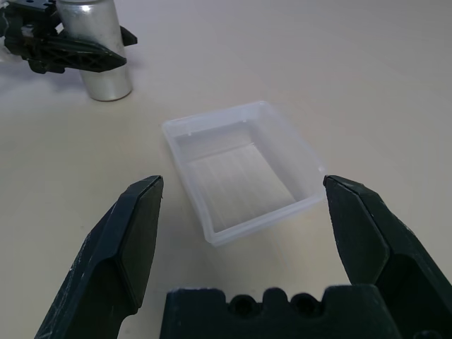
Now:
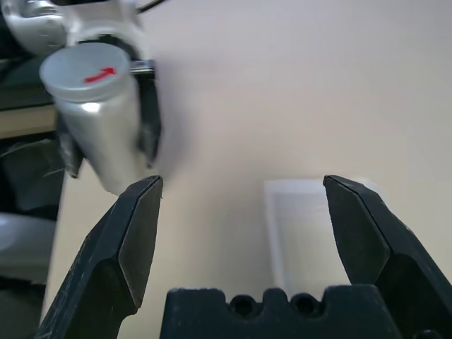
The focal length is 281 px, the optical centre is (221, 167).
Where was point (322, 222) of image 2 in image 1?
[243, 158]
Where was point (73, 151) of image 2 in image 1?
moved
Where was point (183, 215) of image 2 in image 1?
[93, 192]
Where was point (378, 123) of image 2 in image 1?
[265, 73]
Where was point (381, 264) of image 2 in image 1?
on the gripper
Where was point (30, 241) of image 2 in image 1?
out of view
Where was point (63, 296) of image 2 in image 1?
on the gripper
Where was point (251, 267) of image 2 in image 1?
[186, 218]
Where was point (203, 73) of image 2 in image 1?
hidden
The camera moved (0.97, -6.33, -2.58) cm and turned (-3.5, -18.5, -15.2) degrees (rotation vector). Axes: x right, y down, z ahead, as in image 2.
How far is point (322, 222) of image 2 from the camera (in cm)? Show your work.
Match in image 1: (243, 158)
Lens distortion: small
Corrected for the turn = (243, 158) rotated by (3.5, 18.5, 15.2) degrees = (343, 159)
Shift in y = 159 - 222 = -63 px
Pixels from centre = 159 - 167 = -8 px
Depth = (focal length · move down - pixels from centre · move ahead) / shift = (281 · (-6.33) - (-8) · (-2.58)) / (-63) = (-1778.73 - 20.64) / (-63) = -1799.37 / (-63) = 28.6 cm
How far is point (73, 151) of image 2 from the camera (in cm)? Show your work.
Match in image 1: it moved, so can't triangulate
Estimated depth ≈ 20.4 cm
